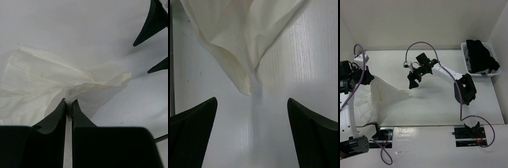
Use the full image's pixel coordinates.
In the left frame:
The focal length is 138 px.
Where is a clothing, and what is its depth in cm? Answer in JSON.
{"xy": [40, 84], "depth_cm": 41.6}
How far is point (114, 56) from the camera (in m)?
0.446
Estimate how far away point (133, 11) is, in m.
0.469
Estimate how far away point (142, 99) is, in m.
0.443
